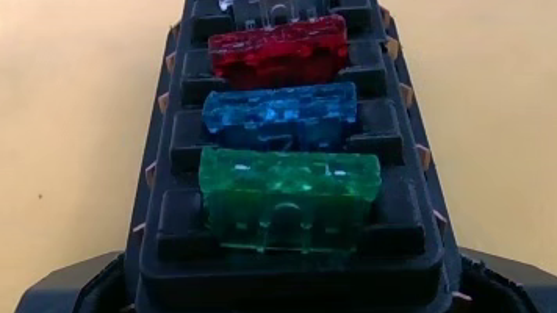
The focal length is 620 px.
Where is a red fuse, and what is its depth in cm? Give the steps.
Pixel: (296, 53)
Opposite edges: (212, 68), (346, 46)
Span in the image = √((346 - 212)² + (68 - 46)²) = 136 px
Real span ≈ 2.2 cm
Distance from the camera = focal length × real span / span in the image = 620 × 2.2 / 136 = 10.0 cm
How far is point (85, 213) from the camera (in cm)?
11.8
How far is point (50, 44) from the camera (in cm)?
16.3
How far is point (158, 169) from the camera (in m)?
0.089
